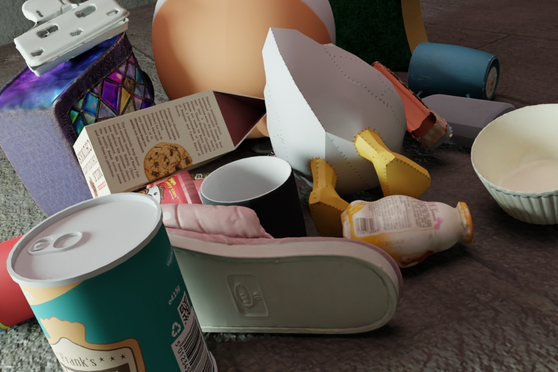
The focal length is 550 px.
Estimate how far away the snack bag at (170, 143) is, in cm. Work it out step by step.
Edge pixels: (81, 165), (266, 111)
Actual size ~ 21.3 cm
Size in pixels = sqrt((266 - 81)**2 + (165 - 111)**2) = 193 px
Distance from the camera = focal length * actual size / size in pixels = 550 * 21.3 / 193 = 60.7 cm
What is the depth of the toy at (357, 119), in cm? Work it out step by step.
Edge pixels: (270, 29), (418, 196)
Actual size ~ 24.4 cm
Size in pixels = sqrt((418 - 270)**2 + (196 - 29)**2) = 223 px
Distance from the camera = focal length * actual size / size in pixels = 550 * 24.4 / 223 = 60.2 cm
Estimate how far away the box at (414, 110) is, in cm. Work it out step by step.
Edge pixels: (372, 64), (450, 138)
Actual size ~ 13.1 cm
Size in pixels = sqrt((450 - 372)**2 + (138 - 64)**2) = 108 px
Distance from the camera = focal length * actual size / size in pixels = 550 * 13.1 / 108 = 66.7 cm
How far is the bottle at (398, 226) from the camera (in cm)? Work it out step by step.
Edge pixels: (342, 231), (472, 231)
Actual size ~ 11.3 cm
Size in pixels = 472 - 342 = 130 px
Distance from the camera = focal length * actual size / size in pixels = 550 * 11.3 / 130 = 47.8 cm
